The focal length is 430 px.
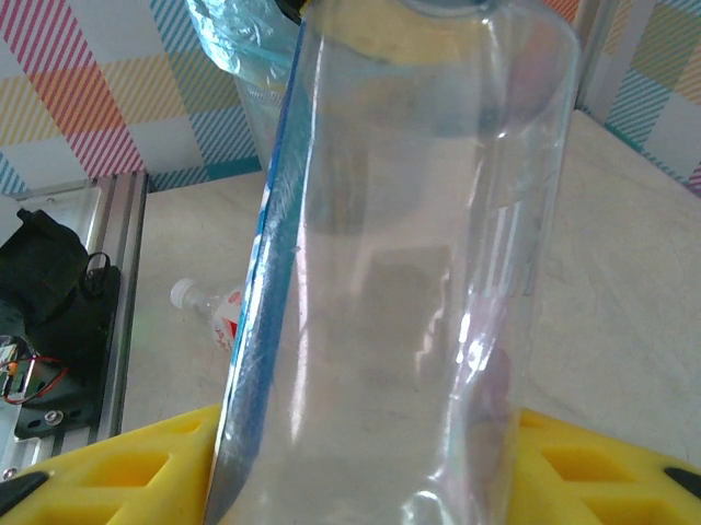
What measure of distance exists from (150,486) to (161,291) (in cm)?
46.9

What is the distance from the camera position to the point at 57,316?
1.259 ft

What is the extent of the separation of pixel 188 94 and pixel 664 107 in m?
0.668

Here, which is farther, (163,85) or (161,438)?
(163,85)

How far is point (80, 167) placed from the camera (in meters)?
0.642

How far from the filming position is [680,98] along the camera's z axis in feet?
1.871

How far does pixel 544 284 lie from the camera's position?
1.518ft

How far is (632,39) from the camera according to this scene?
2.039 feet

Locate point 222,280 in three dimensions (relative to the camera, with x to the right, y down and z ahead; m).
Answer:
(-0.142, 0.019, 0.498)

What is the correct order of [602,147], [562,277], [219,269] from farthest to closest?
1. [602,147]
2. [219,269]
3. [562,277]

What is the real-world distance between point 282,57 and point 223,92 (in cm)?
28.7

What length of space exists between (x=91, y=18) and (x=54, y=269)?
0.346 meters

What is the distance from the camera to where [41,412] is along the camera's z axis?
1.266ft

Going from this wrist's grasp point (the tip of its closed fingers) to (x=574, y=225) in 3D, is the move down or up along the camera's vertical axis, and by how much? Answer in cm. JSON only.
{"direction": "up", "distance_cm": 8.2}

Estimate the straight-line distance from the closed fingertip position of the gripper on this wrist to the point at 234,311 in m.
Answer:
0.309

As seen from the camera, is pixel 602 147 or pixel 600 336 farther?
pixel 602 147

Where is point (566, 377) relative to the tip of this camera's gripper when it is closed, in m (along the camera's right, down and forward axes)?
(0.200, 0.069, 0.296)

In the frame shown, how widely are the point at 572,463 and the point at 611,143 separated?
2.334 feet

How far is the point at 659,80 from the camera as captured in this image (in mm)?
595

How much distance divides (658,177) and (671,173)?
0.045 meters

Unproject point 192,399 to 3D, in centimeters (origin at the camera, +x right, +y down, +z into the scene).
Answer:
(-14.2, 12.6, 39.6)

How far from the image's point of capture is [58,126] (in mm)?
593

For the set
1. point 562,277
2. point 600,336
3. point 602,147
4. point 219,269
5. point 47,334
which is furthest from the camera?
point 602,147

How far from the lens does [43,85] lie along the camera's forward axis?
554mm

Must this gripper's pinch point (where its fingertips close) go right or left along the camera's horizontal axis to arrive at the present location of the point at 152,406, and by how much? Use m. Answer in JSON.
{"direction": "left", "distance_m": 0.179}

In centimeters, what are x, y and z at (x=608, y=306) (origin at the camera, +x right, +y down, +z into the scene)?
(27.0, 4.4, 43.9)

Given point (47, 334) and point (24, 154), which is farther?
point (24, 154)
